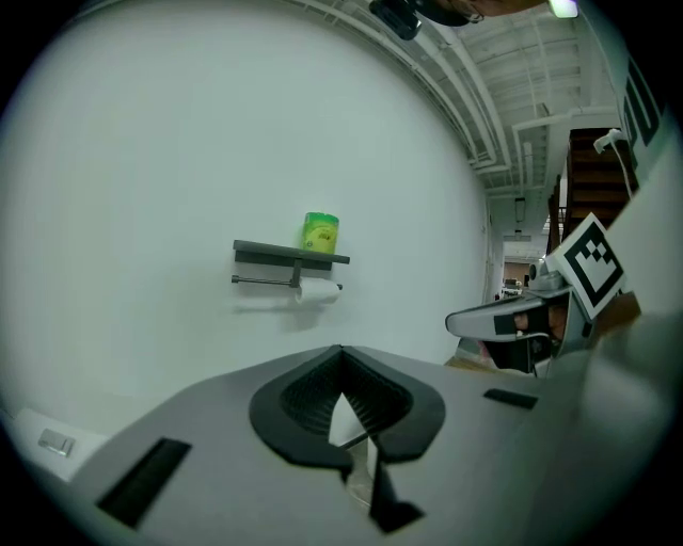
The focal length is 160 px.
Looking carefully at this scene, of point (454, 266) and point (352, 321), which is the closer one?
point (352, 321)

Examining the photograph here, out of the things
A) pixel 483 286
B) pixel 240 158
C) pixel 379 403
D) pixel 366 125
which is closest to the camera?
pixel 379 403

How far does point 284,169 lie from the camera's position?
0.402 metres

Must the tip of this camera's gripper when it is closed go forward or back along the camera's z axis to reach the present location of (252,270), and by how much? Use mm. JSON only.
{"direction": "forward", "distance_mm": 276}

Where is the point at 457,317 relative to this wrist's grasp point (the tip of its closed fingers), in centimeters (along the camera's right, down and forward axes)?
(10.3, -0.9, 2.4)

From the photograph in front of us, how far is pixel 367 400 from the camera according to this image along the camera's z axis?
7.8 cm

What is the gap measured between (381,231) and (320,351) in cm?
60.5

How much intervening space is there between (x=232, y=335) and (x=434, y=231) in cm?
110.7

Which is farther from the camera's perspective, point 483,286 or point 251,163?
point 483,286

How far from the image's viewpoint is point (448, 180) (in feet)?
3.436

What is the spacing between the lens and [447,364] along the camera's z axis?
132.0 cm

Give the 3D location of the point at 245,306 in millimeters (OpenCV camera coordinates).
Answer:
(-253, 92, 382)

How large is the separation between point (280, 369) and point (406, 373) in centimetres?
6.4

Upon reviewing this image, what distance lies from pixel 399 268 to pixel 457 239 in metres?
0.853

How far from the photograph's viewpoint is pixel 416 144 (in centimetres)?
77.3

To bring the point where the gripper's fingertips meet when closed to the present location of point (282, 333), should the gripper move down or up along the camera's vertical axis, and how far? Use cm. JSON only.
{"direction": "down", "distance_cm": 12.8}

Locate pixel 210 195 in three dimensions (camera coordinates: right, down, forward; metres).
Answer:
(-0.321, -0.187, 0.308)

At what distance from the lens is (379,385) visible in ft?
0.231

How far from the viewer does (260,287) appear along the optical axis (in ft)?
1.317

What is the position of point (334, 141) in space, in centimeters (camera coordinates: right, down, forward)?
(-2.7, -46.4, 47.9)

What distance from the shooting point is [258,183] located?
0.370 metres

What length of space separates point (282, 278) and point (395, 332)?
604mm

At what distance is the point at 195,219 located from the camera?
0.969ft

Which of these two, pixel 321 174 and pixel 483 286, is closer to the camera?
pixel 321 174

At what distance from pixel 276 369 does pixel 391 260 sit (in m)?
0.665

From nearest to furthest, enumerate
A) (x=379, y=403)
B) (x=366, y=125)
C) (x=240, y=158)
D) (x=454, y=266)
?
1. (x=379, y=403)
2. (x=240, y=158)
3. (x=366, y=125)
4. (x=454, y=266)

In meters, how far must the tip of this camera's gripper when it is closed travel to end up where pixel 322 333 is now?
0.444
